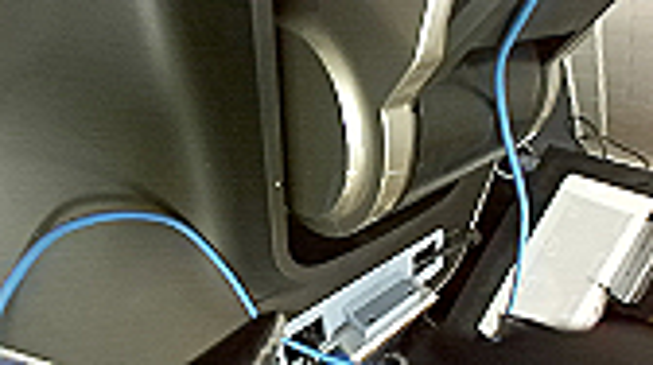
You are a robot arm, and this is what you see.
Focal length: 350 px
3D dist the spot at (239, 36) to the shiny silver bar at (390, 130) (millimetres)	78
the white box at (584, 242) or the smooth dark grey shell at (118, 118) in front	smooth dark grey shell
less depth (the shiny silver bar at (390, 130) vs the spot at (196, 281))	shiny silver bar at (390, 130)
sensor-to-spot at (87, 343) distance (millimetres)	178
